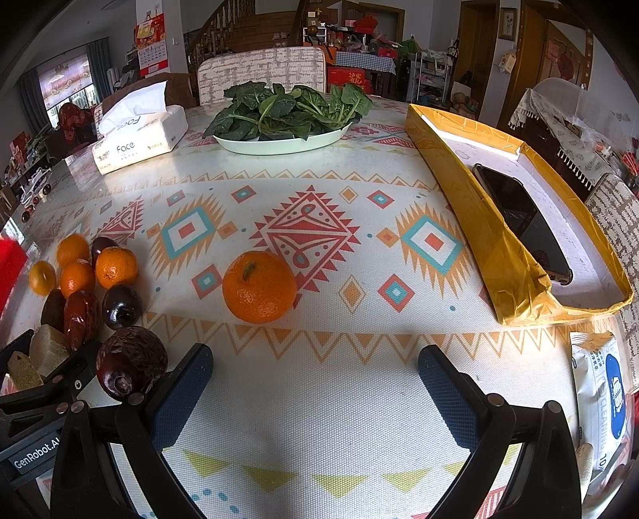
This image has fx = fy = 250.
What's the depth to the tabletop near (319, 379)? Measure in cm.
10.8 cm.
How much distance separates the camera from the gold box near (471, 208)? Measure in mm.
146 mm.
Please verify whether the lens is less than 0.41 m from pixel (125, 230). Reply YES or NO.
YES.
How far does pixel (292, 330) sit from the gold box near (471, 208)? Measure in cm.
14.8 cm.
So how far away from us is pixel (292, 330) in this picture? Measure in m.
0.122 m.
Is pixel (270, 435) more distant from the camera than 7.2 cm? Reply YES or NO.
YES.
